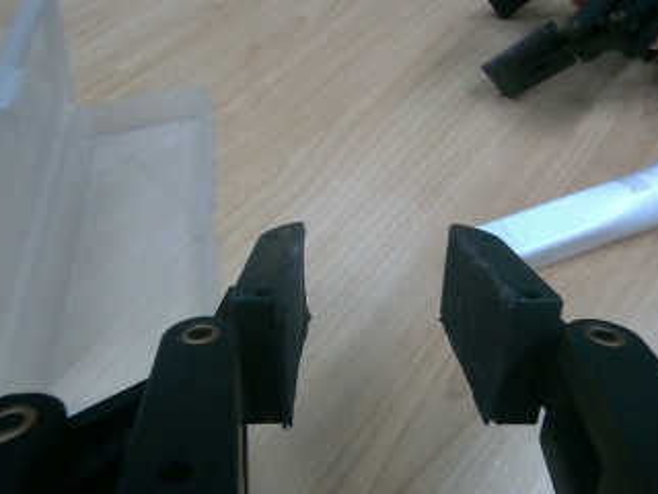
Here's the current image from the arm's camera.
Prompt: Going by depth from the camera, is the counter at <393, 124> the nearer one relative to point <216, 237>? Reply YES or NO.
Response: NO

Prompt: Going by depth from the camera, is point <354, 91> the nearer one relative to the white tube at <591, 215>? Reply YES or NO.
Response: NO

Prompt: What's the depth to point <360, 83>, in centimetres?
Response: Its depth is about 26.3 centimetres.

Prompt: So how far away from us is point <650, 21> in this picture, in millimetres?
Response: The camera is 184 millimetres from point <650, 21>.

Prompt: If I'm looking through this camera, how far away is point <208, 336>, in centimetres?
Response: 7.3 centimetres, roughly.

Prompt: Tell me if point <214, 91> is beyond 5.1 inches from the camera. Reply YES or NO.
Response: YES

